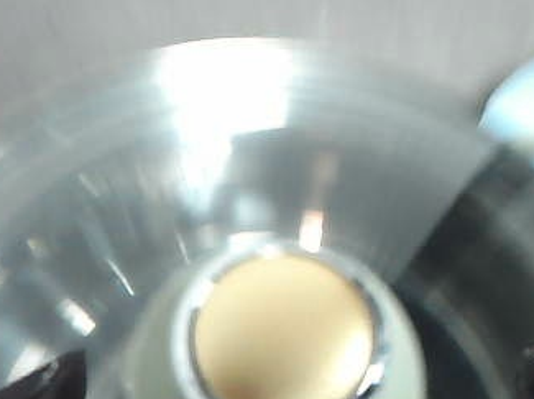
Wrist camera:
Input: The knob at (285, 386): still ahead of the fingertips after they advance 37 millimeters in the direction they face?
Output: No.
